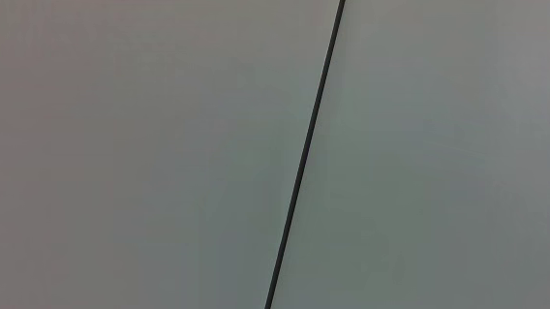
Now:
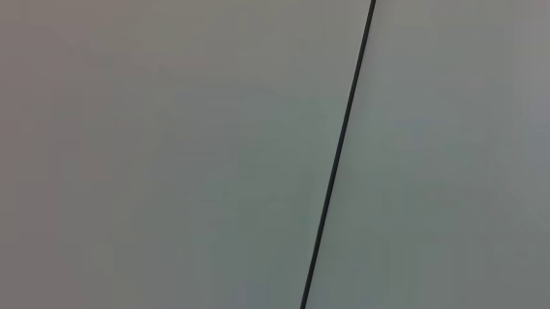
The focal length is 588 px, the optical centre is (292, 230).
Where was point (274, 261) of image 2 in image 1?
[241, 250]
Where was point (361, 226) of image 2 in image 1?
[332, 215]
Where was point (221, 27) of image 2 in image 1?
out of view
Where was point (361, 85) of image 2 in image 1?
[333, 70]
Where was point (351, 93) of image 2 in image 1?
[322, 77]
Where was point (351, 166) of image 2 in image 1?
[322, 152]
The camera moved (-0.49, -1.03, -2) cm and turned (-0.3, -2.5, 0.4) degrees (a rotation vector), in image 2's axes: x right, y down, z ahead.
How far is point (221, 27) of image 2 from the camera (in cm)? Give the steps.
Same point in image 1: out of view, so can't triangulate
Depth by eye ~ 44.9 cm
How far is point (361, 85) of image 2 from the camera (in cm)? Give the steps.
Same point in image 1: (333, 70)
Lens distortion: small
Without the rotation = (333, 70) rotated by (0.3, 2.5, -0.4) degrees = (358, 66)
Parallax in y = 66 - 85 = -19 px
Pixels from centre = 66 - 230 = -164 px
Depth = (focal length * move down - pixels from centre * move ahead) / parallax = (588 * (-1.03) - (-164) * (-2)) / (-19) = (-605.64 - 328) / (-19) = -933.64 / (-19) = 49.1 cm
